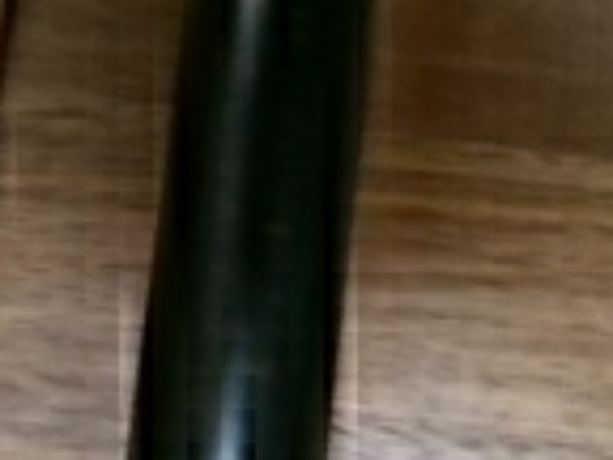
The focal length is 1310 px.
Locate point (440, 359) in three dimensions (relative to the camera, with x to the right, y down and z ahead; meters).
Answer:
(0.021, 0.020, 0.206)

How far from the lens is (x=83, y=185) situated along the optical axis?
0.691ft

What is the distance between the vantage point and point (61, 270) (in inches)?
8.20

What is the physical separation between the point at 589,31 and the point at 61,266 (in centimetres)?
9.3

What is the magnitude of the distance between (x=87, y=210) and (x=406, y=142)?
5.3 cm

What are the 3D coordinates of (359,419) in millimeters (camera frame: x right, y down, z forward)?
(8, 29, 205)

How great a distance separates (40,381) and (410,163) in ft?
0.224

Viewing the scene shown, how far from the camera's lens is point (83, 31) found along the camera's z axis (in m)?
0.215

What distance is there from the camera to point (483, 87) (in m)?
0.213

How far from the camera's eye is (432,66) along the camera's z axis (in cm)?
21.4

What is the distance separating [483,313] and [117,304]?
0.058m

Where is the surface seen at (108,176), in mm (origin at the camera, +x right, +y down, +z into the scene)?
(-32, -9, 211)

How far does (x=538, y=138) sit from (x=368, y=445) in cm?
5.6

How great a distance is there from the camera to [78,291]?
208mm

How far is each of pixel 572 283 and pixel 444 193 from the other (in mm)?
24

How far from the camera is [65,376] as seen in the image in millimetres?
206

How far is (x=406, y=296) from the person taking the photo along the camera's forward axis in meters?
0.208

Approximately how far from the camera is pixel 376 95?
0.213 meters
